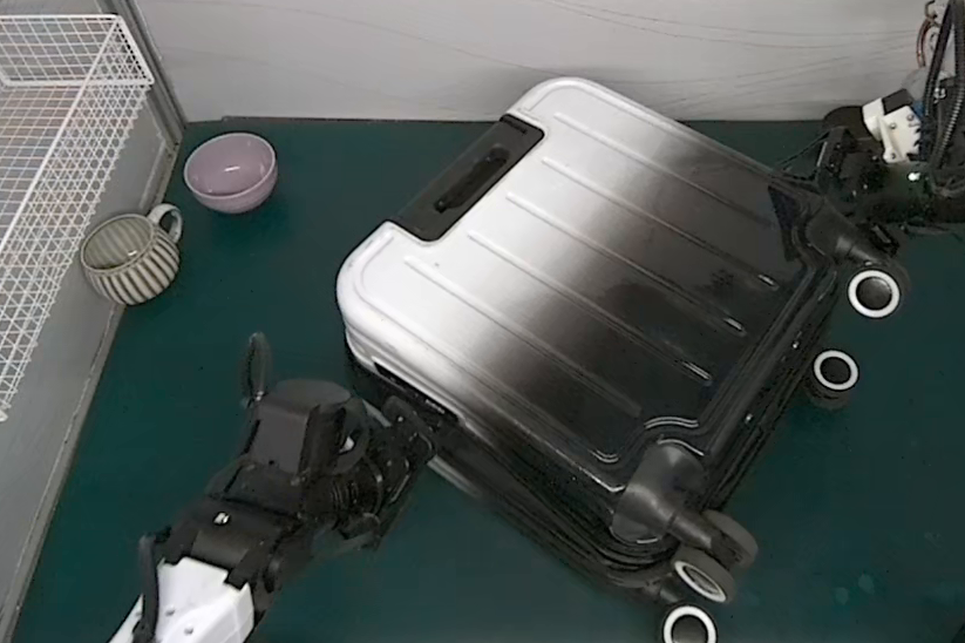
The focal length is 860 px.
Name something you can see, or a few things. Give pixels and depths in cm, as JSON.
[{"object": "purple ceramic bowl", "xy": [230, 171], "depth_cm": 114.2}]
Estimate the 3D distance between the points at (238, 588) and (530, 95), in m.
0.575
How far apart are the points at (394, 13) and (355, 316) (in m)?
0.464
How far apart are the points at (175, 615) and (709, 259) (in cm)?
51.7
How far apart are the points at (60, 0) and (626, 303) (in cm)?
74.4
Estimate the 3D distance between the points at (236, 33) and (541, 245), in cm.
57.2
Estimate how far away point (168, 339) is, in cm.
103.9
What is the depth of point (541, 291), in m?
0.793
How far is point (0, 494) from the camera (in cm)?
86.7
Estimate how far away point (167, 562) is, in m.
0.560
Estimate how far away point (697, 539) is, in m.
0.673
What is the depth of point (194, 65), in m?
1.150
